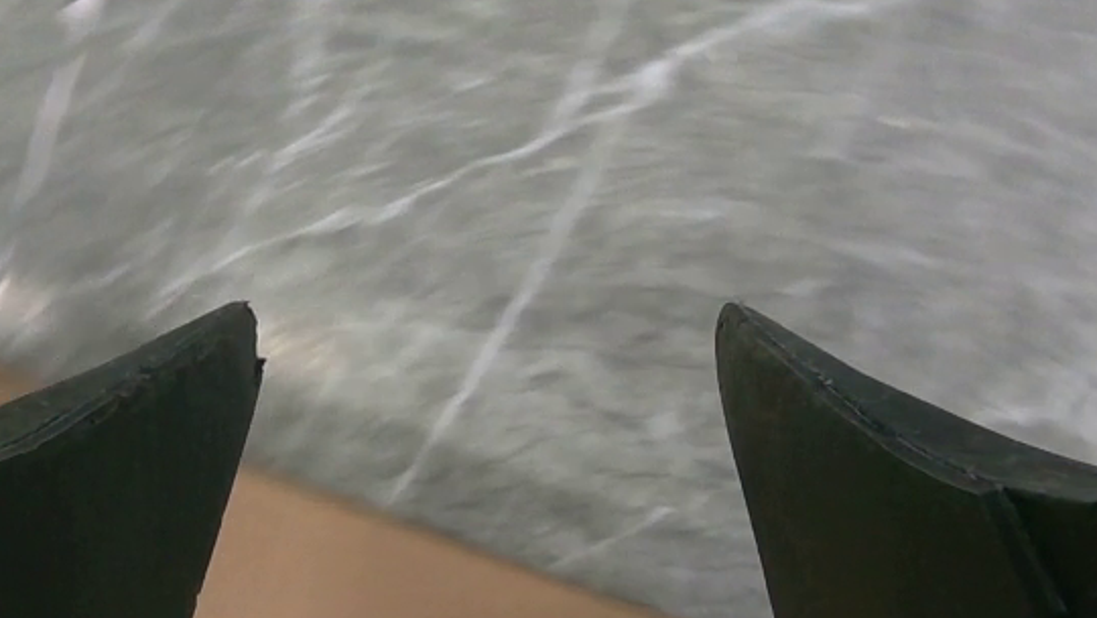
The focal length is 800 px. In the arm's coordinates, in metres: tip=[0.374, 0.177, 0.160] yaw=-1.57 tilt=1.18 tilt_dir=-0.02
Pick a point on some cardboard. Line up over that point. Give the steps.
Cardboard: pixel (338, 610)
Going straight down, the gripper lands at: (480, 398)
Gap right in the picture ≈ -0.036 m
Gap up in the picture ≈ -0.062 m
Picture right, in the arm's axes = (cos(yaw), sin(yaw)) = (cos(-1.57), sin(-1.57)) = (0.001, -1.000)
Picture up, in the arm's axes = (-sin(yaw), cos(yaw)) = (1.000, 0.001)
Move = gap right · picture right + gap up · picture up = -0.036 · (0.001, -1.000) + (-0.062) · (1.000, 0.001) = (-0.062, 0.036) m
Target = tip + move = (0.374, 0.177) + (-0.062, 0.036) = (0.312, 0.213) m
Distance to move = √((-0.062)² + 0.036²) = 0.072 m
Already lined up (within 0.02 m)? 0.072 ≥ 0.02, so no
